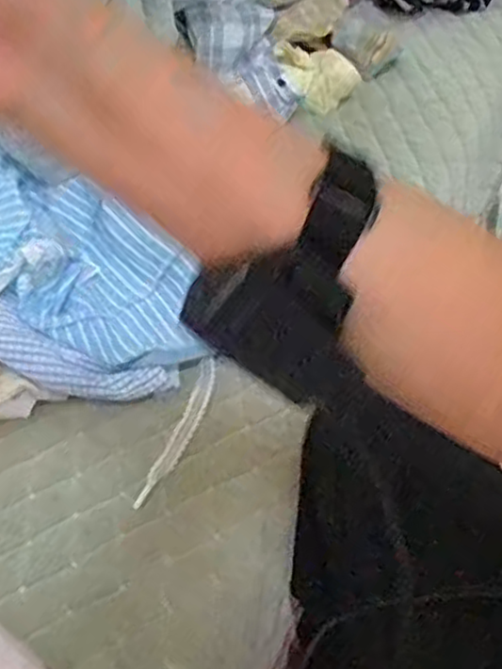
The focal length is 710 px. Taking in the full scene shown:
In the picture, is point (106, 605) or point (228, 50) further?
point (228, 50)

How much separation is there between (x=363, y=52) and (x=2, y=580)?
2.488ft

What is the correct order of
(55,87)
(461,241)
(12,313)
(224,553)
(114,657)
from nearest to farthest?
(55,87), (461,241), (114,657), (224,553), (12,313)

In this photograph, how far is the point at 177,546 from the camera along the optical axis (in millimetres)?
559

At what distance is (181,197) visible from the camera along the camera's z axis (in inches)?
10.68

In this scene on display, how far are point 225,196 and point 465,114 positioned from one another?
754 mm

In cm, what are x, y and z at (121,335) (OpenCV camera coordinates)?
(-11.9, 0.1, 67.0)

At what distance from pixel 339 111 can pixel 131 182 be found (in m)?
0.726

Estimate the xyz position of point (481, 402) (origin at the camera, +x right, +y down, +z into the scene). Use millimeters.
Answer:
(98, 29, 295)

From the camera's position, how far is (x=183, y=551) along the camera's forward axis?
55.7cm

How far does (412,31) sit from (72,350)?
696 millimetres

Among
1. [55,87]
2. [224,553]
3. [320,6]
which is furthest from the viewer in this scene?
[320,6]

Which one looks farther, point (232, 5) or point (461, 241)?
point (232, 5)

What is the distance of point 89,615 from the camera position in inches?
20.87

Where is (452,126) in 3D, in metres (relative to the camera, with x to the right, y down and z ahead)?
(0.262, -0.270, 0.905)

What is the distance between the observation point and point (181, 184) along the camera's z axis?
0.268 meters

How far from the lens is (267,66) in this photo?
34.94 inches

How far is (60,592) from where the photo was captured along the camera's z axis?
0.545 metres

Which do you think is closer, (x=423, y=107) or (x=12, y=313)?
(x=12, y=313)

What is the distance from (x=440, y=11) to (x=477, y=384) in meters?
0.902

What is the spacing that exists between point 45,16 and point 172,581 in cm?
42.0

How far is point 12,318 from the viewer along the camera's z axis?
2.132 ft

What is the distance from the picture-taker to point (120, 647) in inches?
20.15
